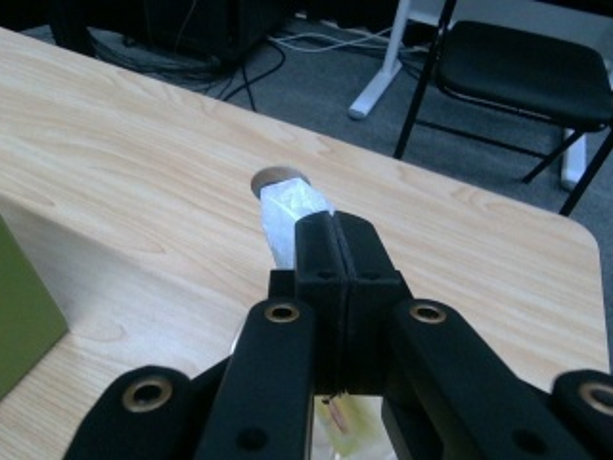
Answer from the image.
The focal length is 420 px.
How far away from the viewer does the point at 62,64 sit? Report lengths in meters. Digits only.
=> 0.441
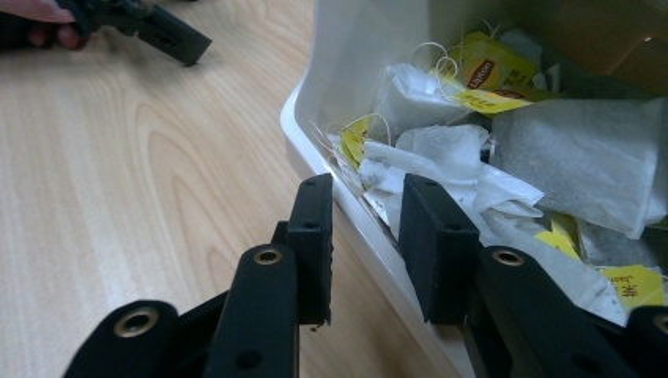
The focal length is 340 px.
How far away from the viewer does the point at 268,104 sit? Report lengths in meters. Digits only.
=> 0.224
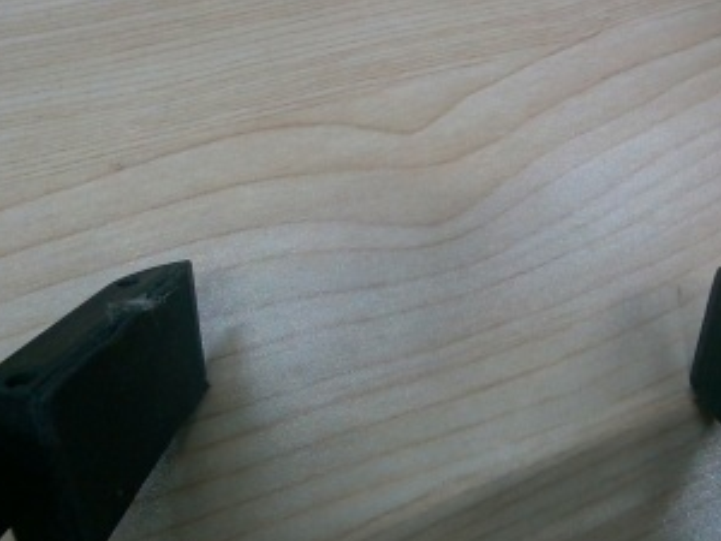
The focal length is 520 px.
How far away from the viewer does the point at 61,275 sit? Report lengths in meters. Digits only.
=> 0.125
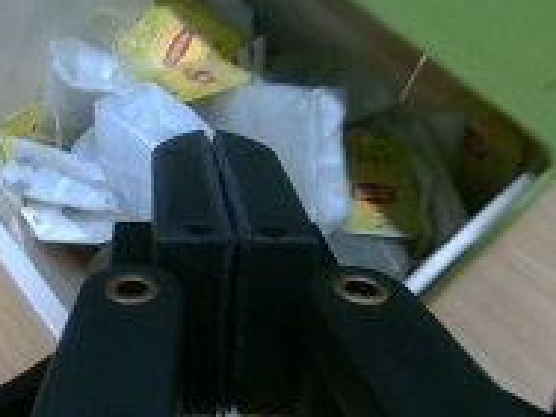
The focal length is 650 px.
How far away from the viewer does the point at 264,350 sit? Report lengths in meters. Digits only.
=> 0.085
